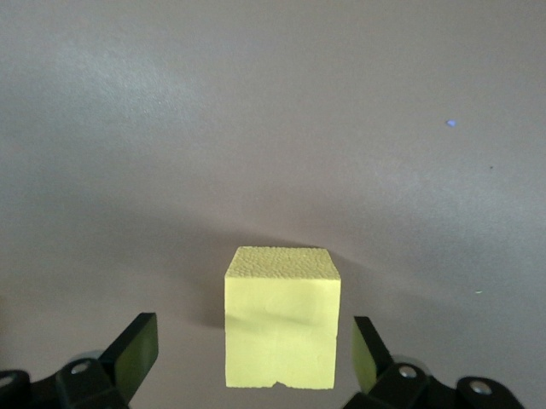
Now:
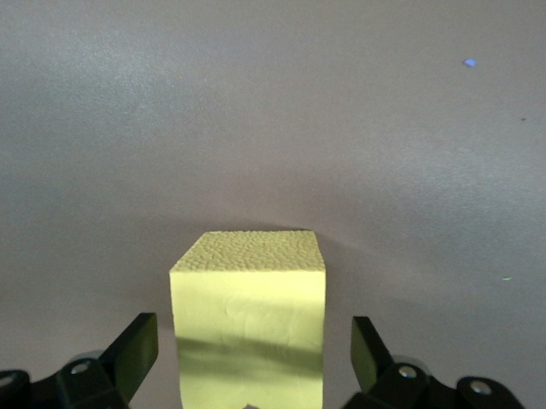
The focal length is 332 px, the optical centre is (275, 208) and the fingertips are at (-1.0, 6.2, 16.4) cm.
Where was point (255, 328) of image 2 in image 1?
[286, 322]
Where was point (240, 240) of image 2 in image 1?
[269, 254]
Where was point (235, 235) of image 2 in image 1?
[264, 250]
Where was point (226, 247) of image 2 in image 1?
[260, 259]
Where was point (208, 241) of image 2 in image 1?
[244, 254]
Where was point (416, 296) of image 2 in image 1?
[407, 304]
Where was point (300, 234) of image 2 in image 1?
[316, 251]
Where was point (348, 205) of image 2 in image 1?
[354, 229]
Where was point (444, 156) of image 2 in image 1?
[431, 193]
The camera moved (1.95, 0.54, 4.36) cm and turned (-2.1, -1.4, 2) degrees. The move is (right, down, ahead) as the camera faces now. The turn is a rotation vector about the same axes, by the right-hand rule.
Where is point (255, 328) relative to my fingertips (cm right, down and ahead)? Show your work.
In image 1: (286, 322)
Lens distortion: small
Without the rotation = (286, 322) rotated by (2.1, 1.4, -2) degrees = (298, 308)
Parallax in x = 298 - 255 = 43 px
Pixels from centre = 298 - 275 = 23 px
Depth = (focal length * move right - pixels from centre * move ahead) / parallax = (332 * 1.95 - 23 * 4.36) / 43 = (647.4 - 100.28) / 43 = 547.12 / 43 = 12.7 cm
Right of the camera = (x - centre x) * depth / focal length = (255 - 275) * 12.7 / 332 = -0.8 cm
Down from the camera = (y - centre y) * depth / focal length = (328 - 208) * 12.7 / 332 = 4.6 cm
From the fingertips = (right, down, depth) - fingertips = (-0.8, 4.6, 12.7) - (-1.0, 6.2, 16.4) = (0.2, -1.6, -3.7) cm
Between the fingers? no
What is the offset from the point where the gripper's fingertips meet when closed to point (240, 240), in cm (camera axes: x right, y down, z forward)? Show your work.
In image 1: (269, 254)
Lens distortion: small
Without the rotation = (269, 254) rotated by (2.1, 1.4, -2) degrees = (279, 242)
Parallax in x = 279 - 240 = 39 px
Pixels from centre = 279 - 275 = 4 px
Depth = (focal length * move right - pixels from centre * move ahead) / parallax = (332 * 1.95 - 4 * 4.36) / 39 = (647.4 - 17.44) / 39 = 629.96 / 39 = 16.2 cm
Right of the camera = (x - centre x) * depth / focal length = (240 - 275) * 16.2 / 332 = -1.7 cm
Down from the camera = (y - centre y) * depth / focal length = (240 - 208) * 16.2 / 332 = 1.6 cm
From the fingertips = (right, down, depth) - fingertips = (-1.7, 1.6, 16.2) - (-1.0, 6.2, 16.4) = (-0.7, -4.6, -0.2) cm
Between the fingers? no
